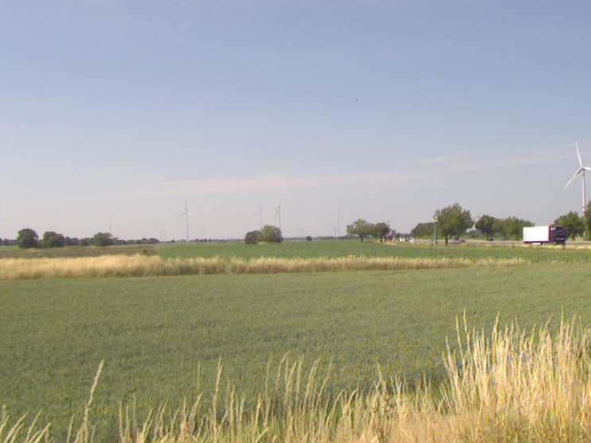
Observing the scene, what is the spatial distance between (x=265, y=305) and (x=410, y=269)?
83.3 feet

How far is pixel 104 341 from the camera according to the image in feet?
78.1

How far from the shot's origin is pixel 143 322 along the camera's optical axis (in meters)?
28.8

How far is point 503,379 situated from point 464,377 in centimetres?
96

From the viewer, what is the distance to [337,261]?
2463 inches

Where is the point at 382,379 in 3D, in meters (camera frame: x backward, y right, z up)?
(-17.51, 1.95, -3.41)

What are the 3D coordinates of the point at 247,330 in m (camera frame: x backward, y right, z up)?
(-26.78, -1.64, -3.59)

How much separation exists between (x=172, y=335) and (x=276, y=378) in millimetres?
8553

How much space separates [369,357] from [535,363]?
189 inches

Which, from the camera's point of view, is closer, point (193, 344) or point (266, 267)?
point (193, 344)

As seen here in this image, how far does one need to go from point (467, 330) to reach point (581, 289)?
1691 cm

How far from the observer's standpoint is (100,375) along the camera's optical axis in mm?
18091

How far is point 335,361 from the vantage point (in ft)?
65.6

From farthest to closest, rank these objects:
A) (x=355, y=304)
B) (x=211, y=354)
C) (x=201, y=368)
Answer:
1. (x=355, y=304)
2. (x=211, y=354)
3. (x=201, y=368)

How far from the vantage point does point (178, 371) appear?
18.8 metres

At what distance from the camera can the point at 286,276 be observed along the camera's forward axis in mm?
51429

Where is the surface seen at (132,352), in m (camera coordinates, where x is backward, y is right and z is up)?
(-21.94, -4.54, -3.52)

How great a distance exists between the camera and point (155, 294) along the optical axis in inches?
1555

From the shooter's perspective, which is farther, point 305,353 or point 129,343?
point 129,343

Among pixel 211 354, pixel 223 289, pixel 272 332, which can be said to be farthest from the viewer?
pixel 223 289

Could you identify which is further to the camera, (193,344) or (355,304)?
(355,304)

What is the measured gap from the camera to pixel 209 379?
703 inches

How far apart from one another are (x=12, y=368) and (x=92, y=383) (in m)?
3.53
